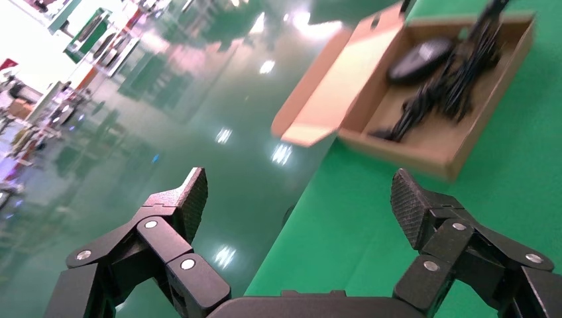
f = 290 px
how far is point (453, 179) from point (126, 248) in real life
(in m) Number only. 0.394
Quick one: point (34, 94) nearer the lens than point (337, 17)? No
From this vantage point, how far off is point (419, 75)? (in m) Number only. 0.471
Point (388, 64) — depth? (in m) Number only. 0.510
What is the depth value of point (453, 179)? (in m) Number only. 0.378
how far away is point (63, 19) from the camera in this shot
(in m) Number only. 4.445
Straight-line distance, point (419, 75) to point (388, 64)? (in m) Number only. 0.062
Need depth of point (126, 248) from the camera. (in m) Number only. 0.104
